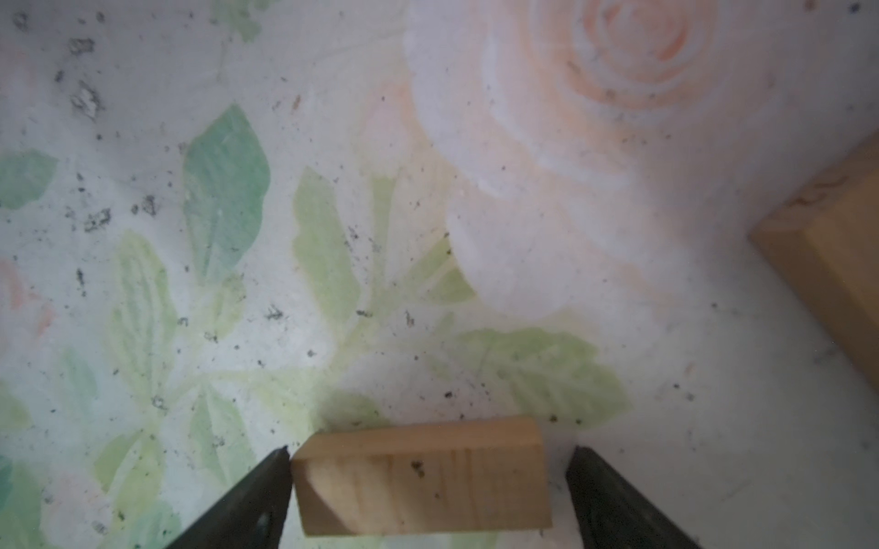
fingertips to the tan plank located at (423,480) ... 0.7 centimeters
